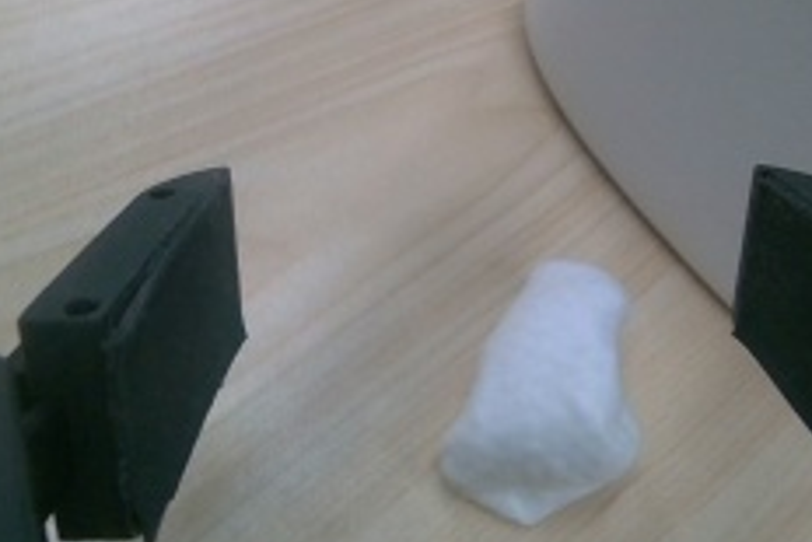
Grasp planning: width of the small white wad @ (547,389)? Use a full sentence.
The physical width of the small white wad @ (547,389) comes out to 3 cm.
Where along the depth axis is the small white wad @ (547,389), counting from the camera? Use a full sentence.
The small white wad @ (547,389) is at a depth of 13 cm.
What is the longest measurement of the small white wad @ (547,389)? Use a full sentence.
At full length, the small white wad @ (547,389) measures close to 5 cm.
